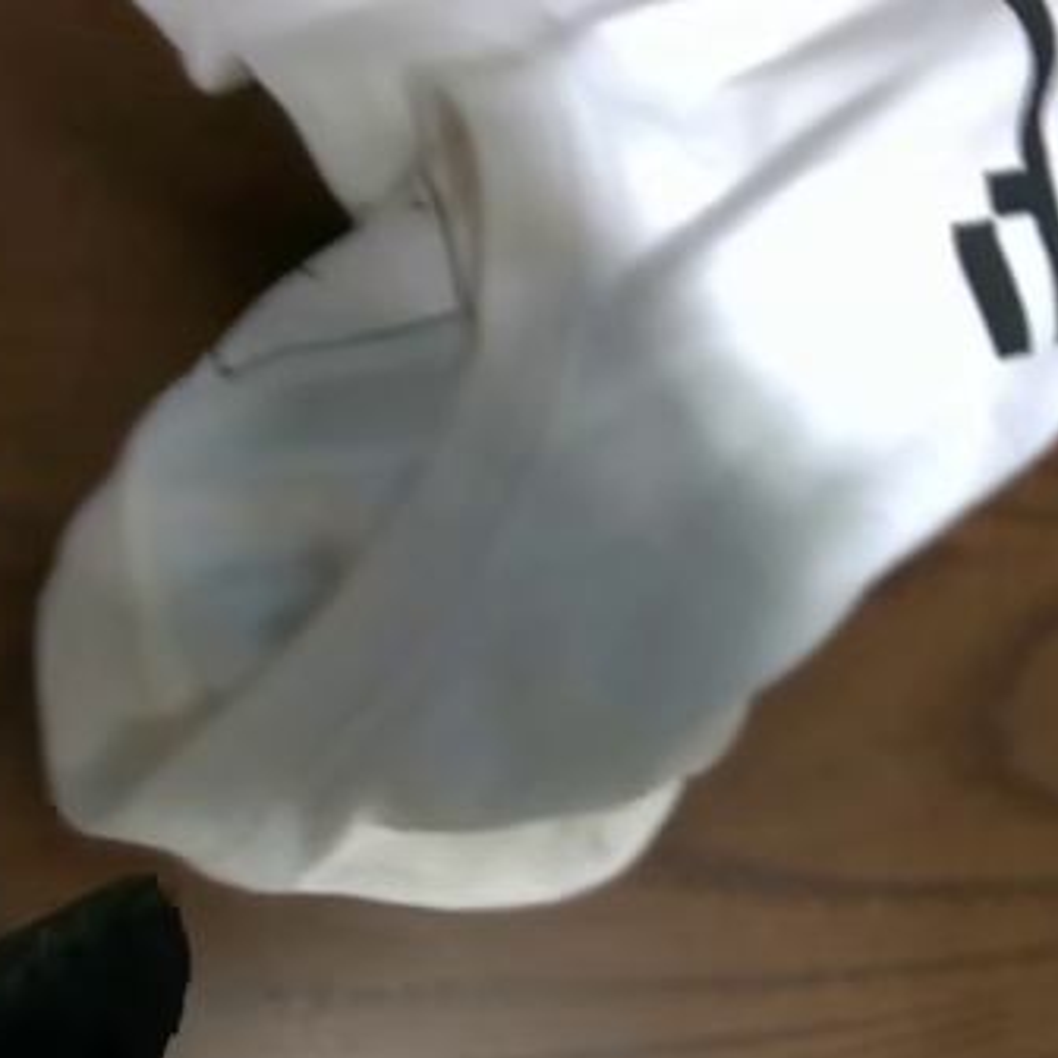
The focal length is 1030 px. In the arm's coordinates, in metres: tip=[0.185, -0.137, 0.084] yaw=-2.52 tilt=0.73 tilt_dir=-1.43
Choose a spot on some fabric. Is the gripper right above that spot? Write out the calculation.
Fabric: at (735, 294)
Where the gripper would land: (490, 857)
Gap right in the image ≈ 0.030 m
Gap up in the image ≈ 0.088 m
Image right, in the arm's axes = (cos(yaw), sin(yaw)) = (cos(-2.52), sin(-2.52)) = (-0.813, -0.582)
Image up, in the arm's axes = (-sin(yaw), cos(yaw)) = (0.582, -0.813)
Move = gap right × image right + gap up × image up = 0.030 × (-0.813, -0.582) + 0.088 × (0.582, -0.813) = (0.027, -0.089) m
Goal = tip + move = (0.185, -0.137) + (0.027, -0.089) = (0.212, -0.226) m
Distance to move = √(0.027² + (-0.089)²) = 0.093 m
Lined up (within 0.02 m)? 0.093 ≥ 0.02, so no
